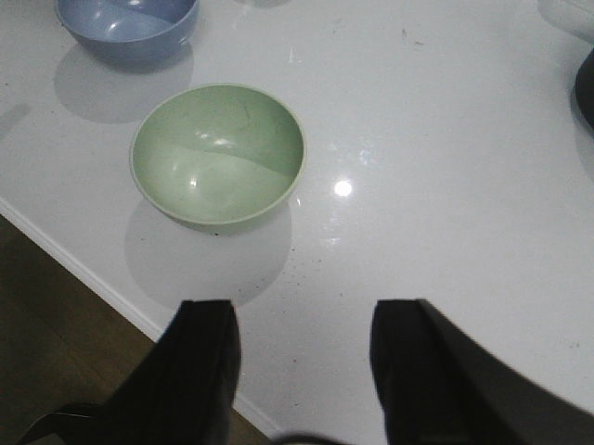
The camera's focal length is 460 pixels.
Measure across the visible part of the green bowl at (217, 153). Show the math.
True size ≈ 13.0 cm
Opposite edges: (131, 169), (303, 140)
Size in the image = √((303 − 131)² + (169 − 140)²) = 174 px
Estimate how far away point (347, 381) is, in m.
0.33
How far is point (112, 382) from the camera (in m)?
1.01
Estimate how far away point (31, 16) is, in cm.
50.1
